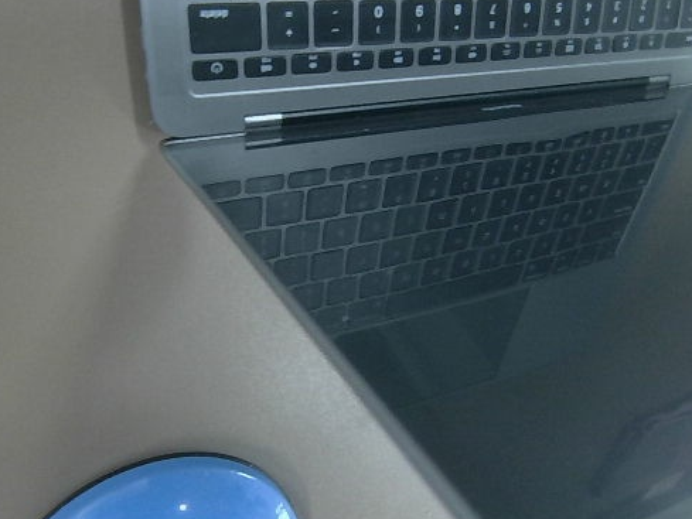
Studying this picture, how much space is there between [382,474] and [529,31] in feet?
0.759

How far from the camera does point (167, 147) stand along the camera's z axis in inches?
8.97

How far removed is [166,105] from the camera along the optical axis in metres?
0.227

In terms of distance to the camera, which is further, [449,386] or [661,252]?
[661,252]

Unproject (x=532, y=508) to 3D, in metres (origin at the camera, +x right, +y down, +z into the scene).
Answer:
(0.027, 0.036, 0.098)

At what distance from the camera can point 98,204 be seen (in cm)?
23.5

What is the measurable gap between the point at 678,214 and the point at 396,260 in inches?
3.79

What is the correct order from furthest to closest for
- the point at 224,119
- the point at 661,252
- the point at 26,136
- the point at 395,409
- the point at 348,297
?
the point at 224,119 → the point at 26,136 → the point at 661,252 → the point at 348,297 → the point at 395,409

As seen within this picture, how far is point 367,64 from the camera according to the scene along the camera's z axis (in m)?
0.260

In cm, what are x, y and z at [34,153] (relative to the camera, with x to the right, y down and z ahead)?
(-10.5, -3.6, 21.9)

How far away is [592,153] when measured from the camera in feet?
0.815

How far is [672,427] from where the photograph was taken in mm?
115

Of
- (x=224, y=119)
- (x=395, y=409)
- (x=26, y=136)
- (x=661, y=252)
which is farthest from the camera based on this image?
(x=224, y=119)

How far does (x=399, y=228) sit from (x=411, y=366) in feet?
0.199

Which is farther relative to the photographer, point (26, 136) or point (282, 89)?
point (282, 89)

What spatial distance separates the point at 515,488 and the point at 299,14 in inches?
7.54

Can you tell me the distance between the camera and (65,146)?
223 mm

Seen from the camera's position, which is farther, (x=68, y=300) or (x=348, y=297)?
(x=68, y=300)

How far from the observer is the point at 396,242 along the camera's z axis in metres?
0.172

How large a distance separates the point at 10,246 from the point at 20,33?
72 millimetres

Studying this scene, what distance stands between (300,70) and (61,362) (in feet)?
0.471

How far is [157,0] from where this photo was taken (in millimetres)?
215

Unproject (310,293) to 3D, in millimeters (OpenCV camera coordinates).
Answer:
(-8, 8, 146)
